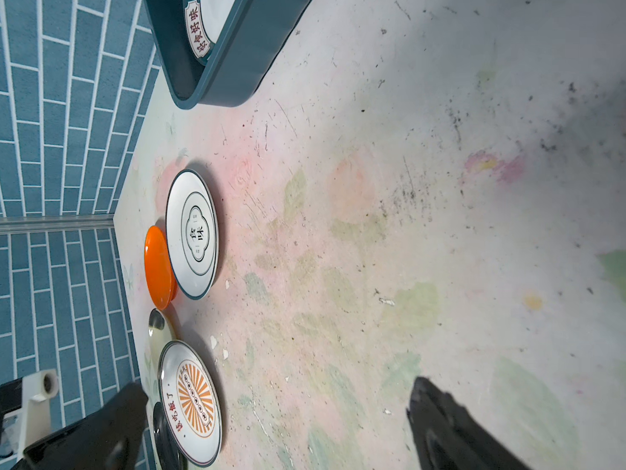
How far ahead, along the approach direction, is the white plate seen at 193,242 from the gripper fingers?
33.4 centimetres or so.
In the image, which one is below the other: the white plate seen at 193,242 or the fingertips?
In the image, the fingertips are below the white plate seen at 193,242.
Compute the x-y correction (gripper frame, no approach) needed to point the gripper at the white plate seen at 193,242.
Shift 11.8 centimetres to the left and 13.2 centimetres down.
